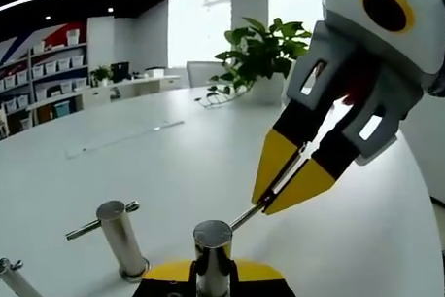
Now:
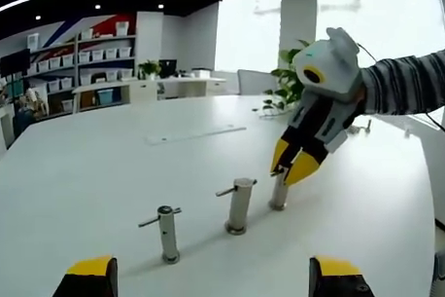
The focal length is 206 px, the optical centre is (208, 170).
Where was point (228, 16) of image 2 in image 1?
[179, 11]
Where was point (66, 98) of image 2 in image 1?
[24, 117]
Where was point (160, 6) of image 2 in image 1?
[110, 9]
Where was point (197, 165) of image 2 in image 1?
[110, 177]
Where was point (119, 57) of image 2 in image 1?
[72, 67]
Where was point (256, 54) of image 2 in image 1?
[207, 45]
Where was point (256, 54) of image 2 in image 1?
[208, 45]
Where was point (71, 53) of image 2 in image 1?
[25, 69]
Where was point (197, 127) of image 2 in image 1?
[128, 128]
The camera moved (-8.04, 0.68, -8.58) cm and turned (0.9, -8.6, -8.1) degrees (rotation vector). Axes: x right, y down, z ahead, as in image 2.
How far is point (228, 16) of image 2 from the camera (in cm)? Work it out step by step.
In image 1: (179, 11)
Lens distortion: too large to triangulate
Estimated depth ≈ 349.1 cm
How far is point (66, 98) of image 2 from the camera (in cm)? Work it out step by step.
In image 1: (24, 117)
Lens distortion: too large to triangulate
Estimated depth ≈ 387.7 cm
